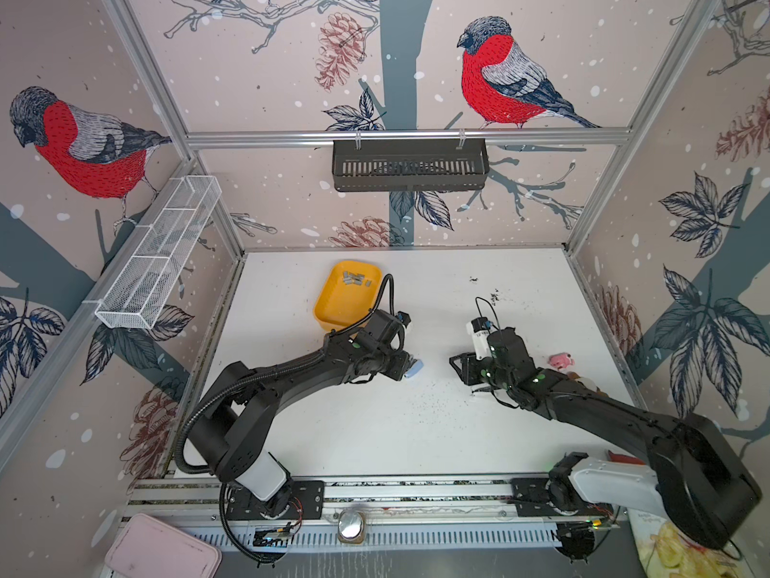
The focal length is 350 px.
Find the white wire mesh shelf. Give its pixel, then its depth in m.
(157, 248), 0.801 m
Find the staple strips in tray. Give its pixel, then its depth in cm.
(348, 278), 114.7 cm
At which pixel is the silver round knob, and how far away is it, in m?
(350, 519), 0.633 m
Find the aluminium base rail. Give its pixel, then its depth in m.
(501, 511), 0.735 m
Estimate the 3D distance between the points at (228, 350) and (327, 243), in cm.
49.1
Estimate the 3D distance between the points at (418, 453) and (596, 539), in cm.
38.5
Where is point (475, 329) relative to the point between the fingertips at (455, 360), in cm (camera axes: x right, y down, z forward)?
3.1, -8.9, -8.2
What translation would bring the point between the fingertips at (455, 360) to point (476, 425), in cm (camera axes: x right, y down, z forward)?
4.8, 15.4, -1.9
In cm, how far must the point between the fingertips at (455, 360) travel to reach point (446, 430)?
16.7
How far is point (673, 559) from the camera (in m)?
0.650
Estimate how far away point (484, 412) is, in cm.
87.1
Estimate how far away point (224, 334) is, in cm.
103.5
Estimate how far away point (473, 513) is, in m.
0.736
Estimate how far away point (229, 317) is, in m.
1.071
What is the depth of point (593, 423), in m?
0.535
